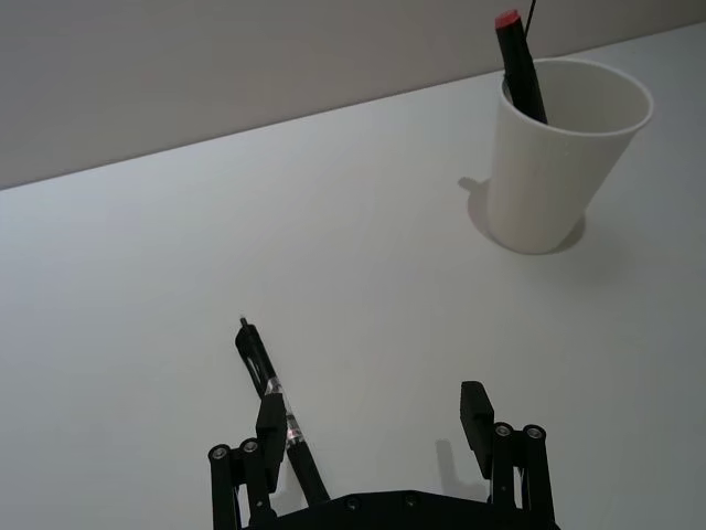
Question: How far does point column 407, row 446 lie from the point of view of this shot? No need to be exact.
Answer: About 24 cm from the camera.

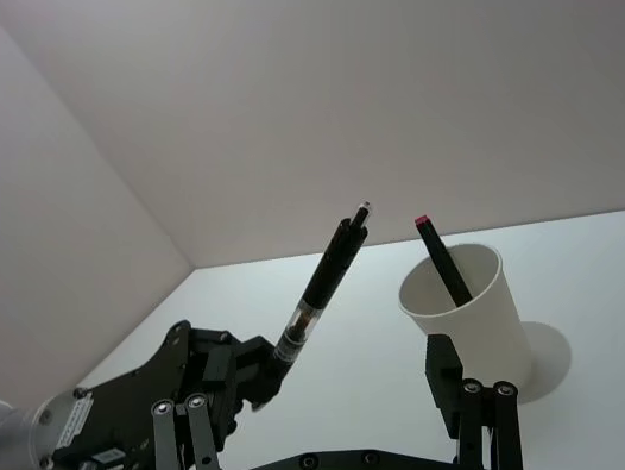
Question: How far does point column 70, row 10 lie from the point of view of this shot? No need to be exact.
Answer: About 73 cm from the camera.

